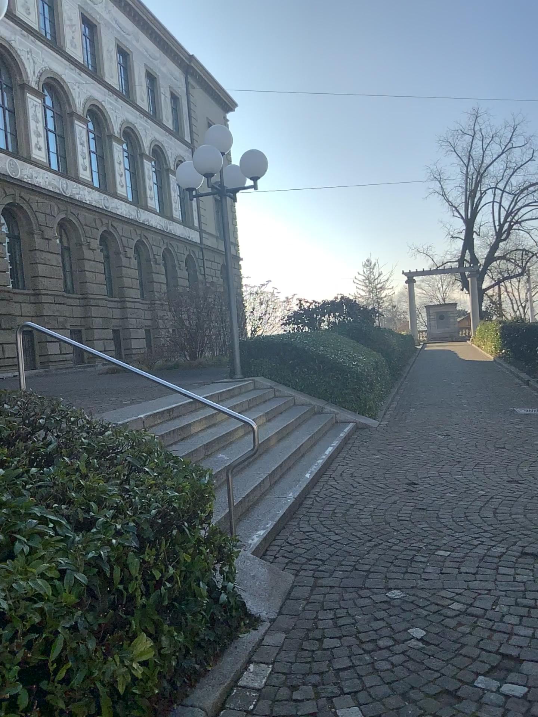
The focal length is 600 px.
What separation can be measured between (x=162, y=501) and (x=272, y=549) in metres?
1.76

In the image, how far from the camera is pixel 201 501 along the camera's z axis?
313 cm

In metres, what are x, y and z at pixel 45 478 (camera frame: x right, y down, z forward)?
(-0.95, 0.55, 2.54)

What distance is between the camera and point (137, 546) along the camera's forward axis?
101 inches

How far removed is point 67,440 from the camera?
3000 mm

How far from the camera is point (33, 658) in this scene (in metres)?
1.83

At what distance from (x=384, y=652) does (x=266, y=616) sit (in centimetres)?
72

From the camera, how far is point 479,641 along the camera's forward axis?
9.51 ft

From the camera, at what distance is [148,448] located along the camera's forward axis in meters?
3.32

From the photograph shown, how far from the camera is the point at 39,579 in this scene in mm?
2006

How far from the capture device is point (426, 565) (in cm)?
384

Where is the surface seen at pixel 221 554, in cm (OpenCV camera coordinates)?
(-25, 109, 317)

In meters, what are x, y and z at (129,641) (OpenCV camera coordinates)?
(-0.54, 1.12, 2.30)

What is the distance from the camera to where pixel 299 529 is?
4648 mm

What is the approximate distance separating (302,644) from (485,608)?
102cm
